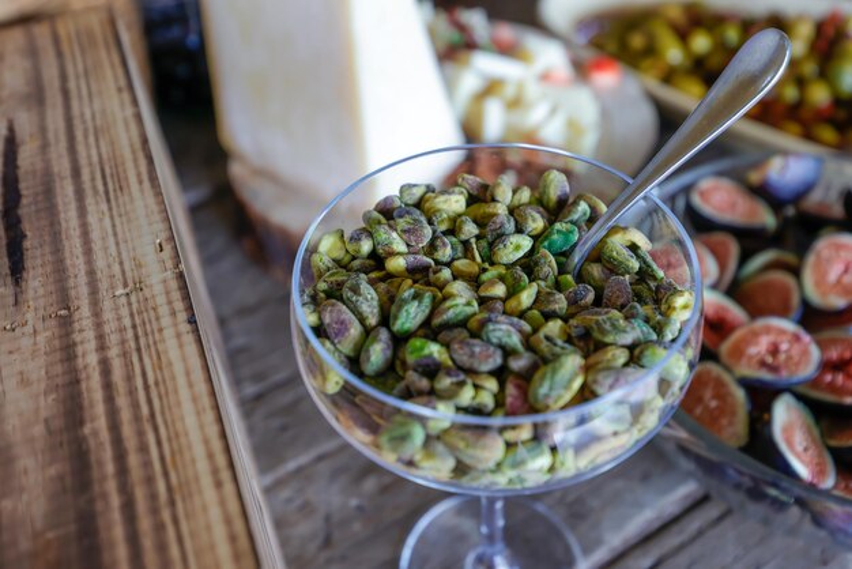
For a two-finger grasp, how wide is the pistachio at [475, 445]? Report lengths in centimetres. roughly 0.9cm
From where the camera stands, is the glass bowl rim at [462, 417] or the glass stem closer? the glass bowl rim
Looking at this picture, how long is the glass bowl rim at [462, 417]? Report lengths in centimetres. roughly 9.1cm
